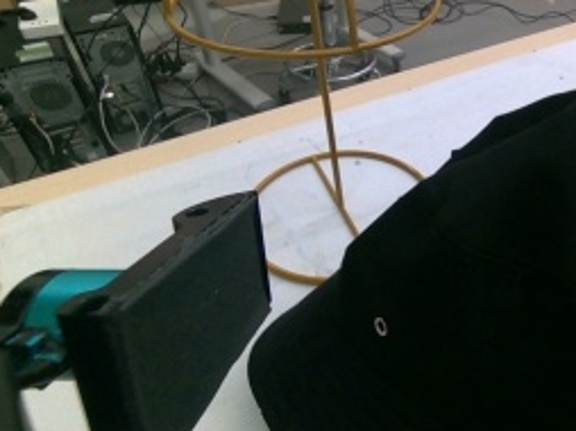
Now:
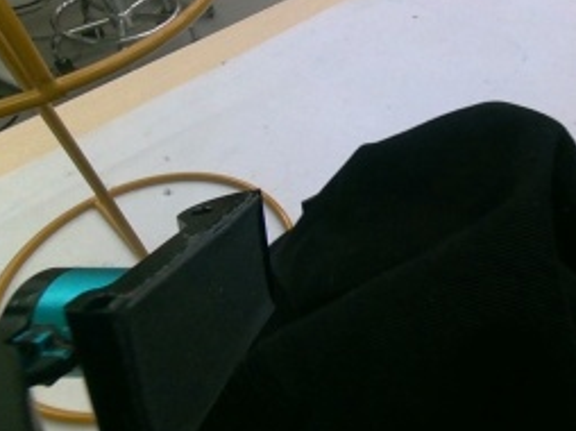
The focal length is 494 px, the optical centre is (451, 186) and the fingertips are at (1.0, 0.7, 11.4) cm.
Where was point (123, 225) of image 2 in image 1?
[326, 177]
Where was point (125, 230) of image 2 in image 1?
[327, 180]
